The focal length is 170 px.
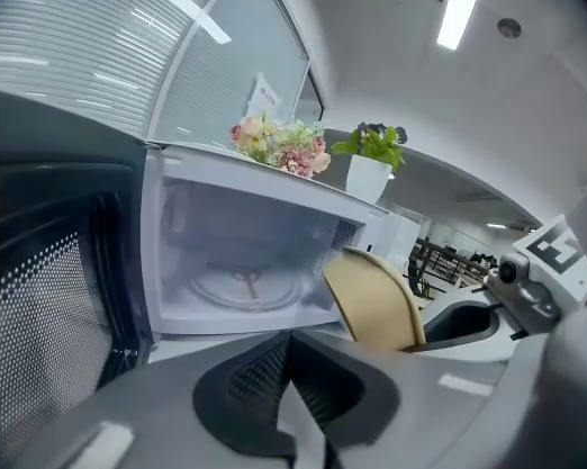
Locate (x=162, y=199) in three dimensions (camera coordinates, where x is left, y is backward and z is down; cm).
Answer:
(13.8, -15.3, -3.9)

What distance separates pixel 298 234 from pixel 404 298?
35.0 cm

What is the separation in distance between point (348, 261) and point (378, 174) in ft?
0.608

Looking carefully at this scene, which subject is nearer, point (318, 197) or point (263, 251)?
point (318, 197)

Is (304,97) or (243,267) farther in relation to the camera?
(304,97)

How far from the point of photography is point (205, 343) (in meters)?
0.202

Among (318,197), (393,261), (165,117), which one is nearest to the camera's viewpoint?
(318,197)

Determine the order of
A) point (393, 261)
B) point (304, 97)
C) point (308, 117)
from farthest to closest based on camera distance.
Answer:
point (308, 117) → point (304, 97) → point (393, 261)

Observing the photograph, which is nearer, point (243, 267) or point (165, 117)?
point (243, 267)

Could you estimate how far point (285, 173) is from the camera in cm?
18.0

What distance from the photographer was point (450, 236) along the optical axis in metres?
2.846

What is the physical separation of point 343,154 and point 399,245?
0.628ft

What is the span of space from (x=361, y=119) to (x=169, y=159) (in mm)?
2761

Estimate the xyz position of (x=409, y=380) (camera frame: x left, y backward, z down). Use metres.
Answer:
(-0.038, -0.037, 0.046)

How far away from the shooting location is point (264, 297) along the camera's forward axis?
0.280m

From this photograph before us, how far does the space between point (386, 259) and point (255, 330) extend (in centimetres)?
24.6

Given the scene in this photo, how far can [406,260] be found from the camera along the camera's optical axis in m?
0.273

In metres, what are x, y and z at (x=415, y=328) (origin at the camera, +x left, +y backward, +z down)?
(-0.084, -0.090, 0.063)

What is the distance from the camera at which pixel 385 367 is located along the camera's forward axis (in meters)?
0.047

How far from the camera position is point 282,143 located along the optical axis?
0.886 feet

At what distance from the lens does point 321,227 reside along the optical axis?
0.360 metres

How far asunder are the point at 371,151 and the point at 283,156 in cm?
14.9

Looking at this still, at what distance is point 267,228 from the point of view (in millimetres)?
457
